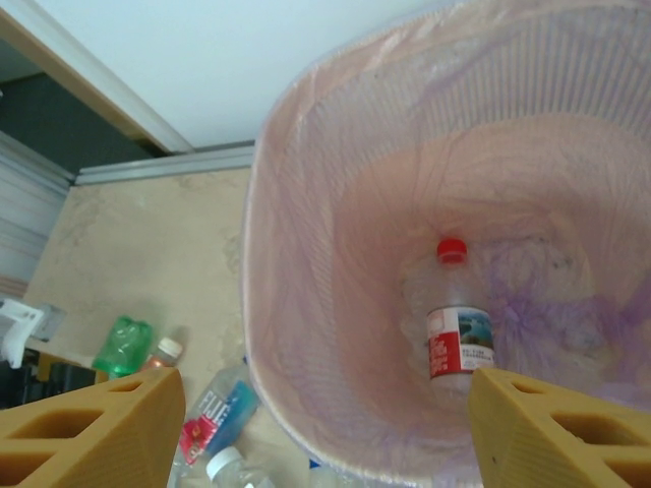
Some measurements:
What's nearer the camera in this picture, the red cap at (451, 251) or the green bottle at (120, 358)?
the red cap
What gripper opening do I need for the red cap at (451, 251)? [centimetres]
approximately 3.2 cm
